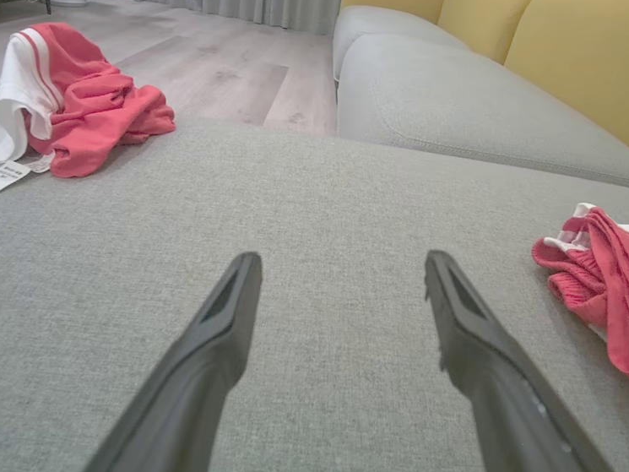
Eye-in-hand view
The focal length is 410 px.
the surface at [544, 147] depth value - 0.677 m
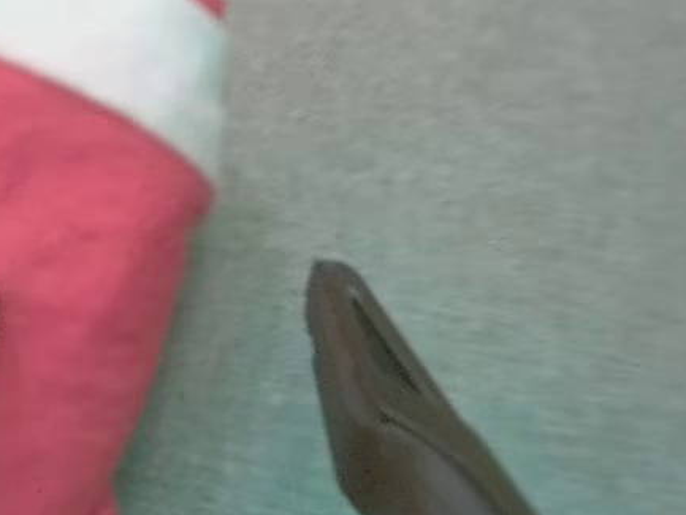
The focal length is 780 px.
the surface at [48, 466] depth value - 0.097 m
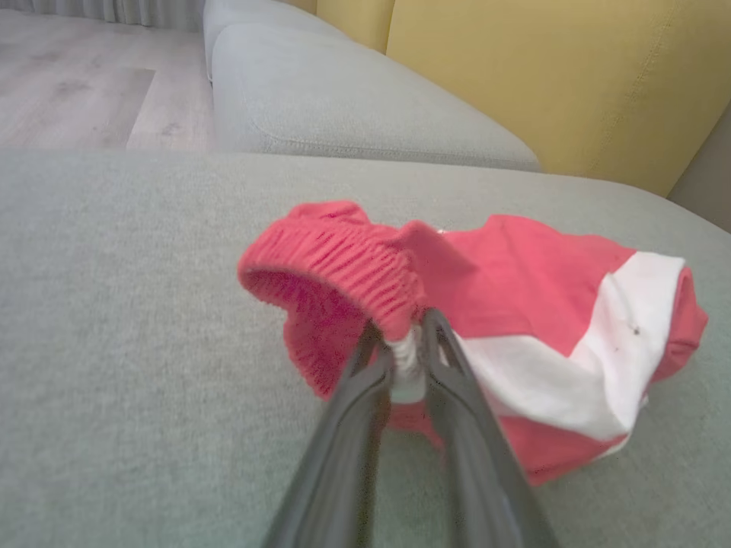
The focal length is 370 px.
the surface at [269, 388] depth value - 0.153 m
